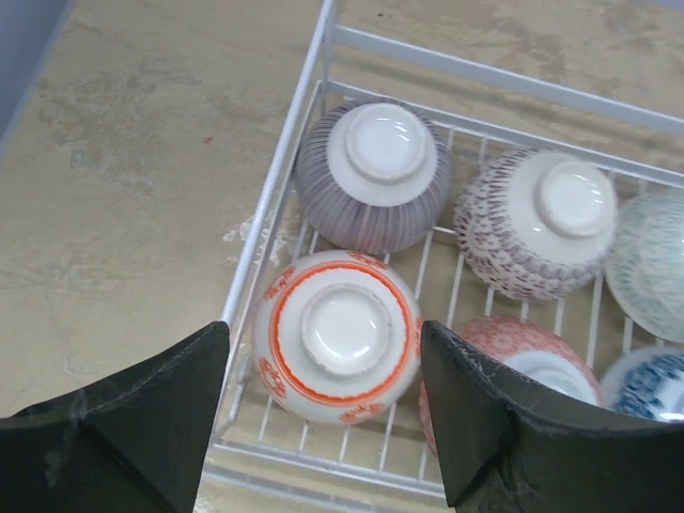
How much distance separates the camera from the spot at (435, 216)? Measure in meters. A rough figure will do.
0.28 meters
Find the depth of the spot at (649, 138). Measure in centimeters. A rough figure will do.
39 centimeters
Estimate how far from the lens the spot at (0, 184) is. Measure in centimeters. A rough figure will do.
32 centimeters
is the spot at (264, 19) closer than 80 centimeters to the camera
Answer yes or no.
yes
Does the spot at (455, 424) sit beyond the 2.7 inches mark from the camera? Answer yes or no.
yes
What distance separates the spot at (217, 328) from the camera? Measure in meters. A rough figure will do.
0.14 meters
